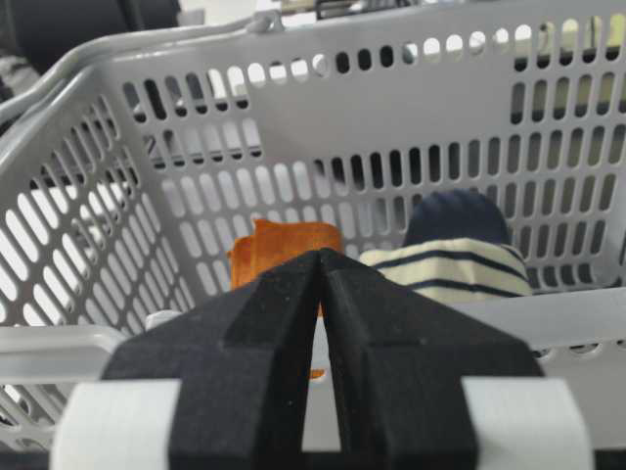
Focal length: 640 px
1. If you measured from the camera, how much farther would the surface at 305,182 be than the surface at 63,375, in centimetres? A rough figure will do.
Estimated 23 centimetres.
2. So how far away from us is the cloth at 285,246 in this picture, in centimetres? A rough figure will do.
About 41 centimetres.
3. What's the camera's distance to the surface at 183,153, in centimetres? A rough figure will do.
44 centimetres.
